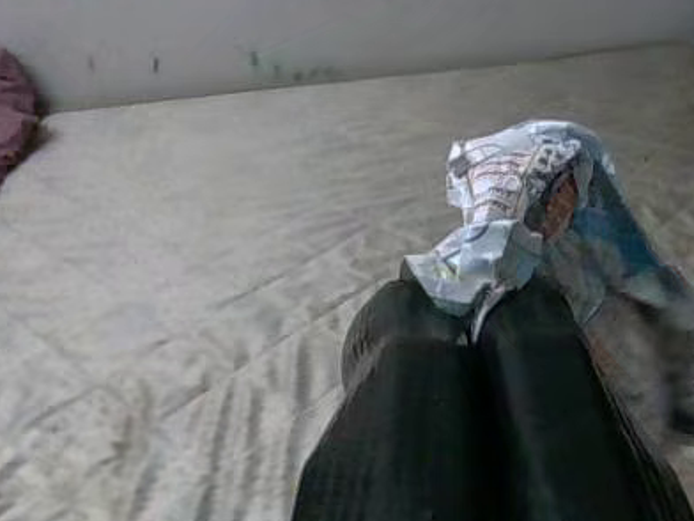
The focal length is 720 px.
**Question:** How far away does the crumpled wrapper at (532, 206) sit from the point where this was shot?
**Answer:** 10.0 centimeters

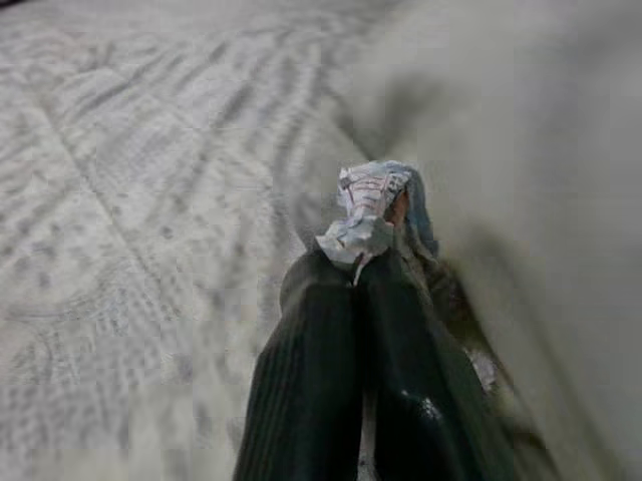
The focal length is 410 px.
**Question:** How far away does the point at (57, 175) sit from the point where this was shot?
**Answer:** 29.6 centimeters

